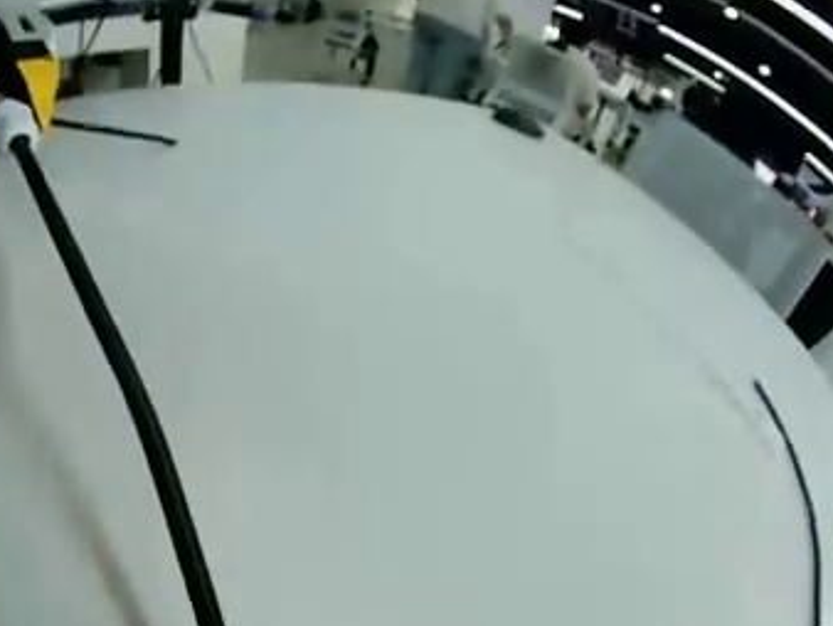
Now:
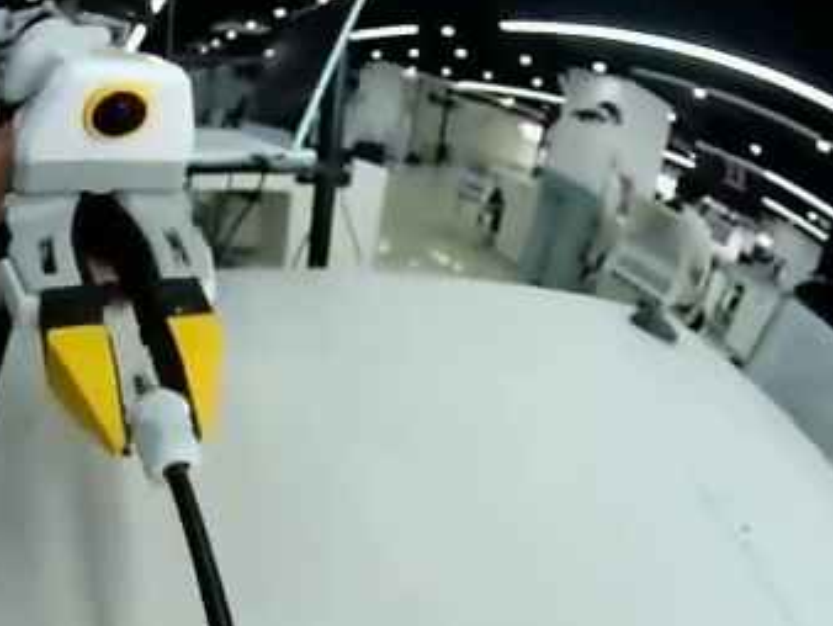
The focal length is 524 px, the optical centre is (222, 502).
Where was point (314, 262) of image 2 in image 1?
[168, 81]
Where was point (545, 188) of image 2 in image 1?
[420, 30]
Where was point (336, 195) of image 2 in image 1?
[184, 28]
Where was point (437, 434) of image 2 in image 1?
[284, 176]
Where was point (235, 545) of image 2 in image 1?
[95, 255]
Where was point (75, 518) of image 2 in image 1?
out of view
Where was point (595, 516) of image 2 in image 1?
[448, 230]
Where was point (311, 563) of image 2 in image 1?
[166, 257]
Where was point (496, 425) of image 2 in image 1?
[344, 170]
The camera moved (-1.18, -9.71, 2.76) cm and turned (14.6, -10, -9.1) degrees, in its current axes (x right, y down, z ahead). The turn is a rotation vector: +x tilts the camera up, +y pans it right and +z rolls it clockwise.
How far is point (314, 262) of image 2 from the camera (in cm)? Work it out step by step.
Match in image 1: (168, 81)
Lens distortion: too large to triangulate
Depth by eye ≈ 72.4 cm
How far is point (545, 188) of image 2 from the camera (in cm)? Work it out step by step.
Match in image 1: (420, 30)
Lens distortion: too large to triangulate
Depth by eye ≈ 225.8 cm
